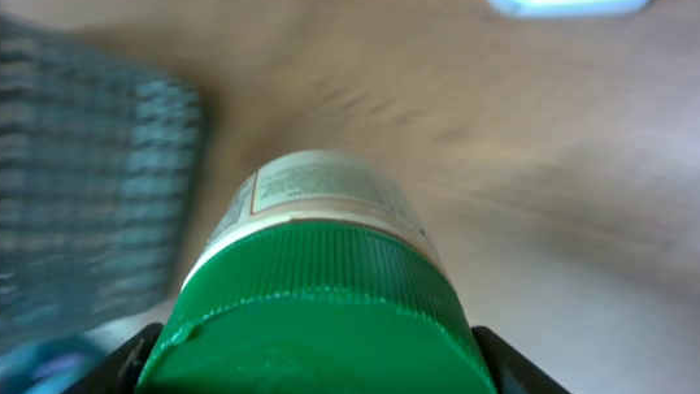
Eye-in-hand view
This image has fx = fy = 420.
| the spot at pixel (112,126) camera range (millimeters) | 466 |
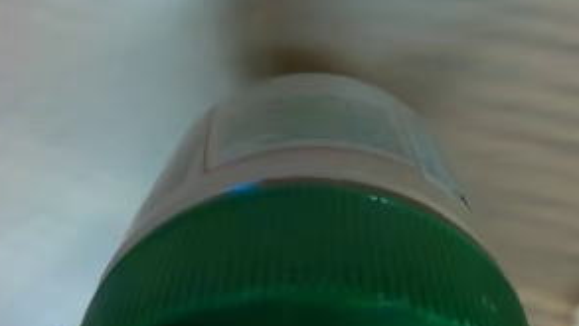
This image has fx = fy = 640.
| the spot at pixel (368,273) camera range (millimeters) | 65 |
